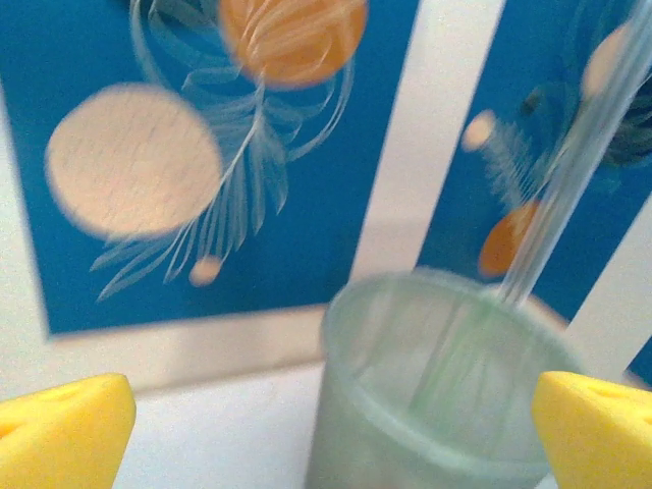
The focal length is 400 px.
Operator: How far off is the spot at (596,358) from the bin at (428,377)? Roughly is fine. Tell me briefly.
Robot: 36 cm
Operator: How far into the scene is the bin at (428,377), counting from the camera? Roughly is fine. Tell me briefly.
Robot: About 56 cm from the camera.
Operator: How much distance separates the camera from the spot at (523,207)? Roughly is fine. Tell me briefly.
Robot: Estimated at 73 cm.
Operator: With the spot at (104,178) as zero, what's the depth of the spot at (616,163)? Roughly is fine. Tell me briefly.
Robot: 23 cm behind.
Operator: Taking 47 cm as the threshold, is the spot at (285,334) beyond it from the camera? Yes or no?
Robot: yes
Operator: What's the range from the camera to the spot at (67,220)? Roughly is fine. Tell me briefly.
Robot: Maybe 43 cm.
